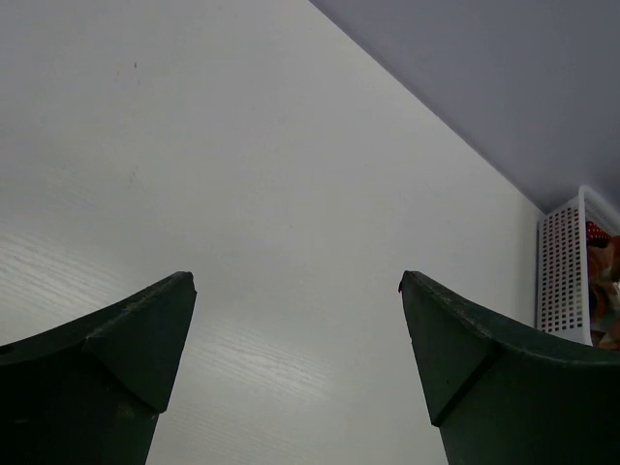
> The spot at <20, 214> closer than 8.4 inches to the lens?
no
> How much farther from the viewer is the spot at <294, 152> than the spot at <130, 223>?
5.1 inches
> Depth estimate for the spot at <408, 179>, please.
23.6 inches
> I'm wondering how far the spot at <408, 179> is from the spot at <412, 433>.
14.3 inches
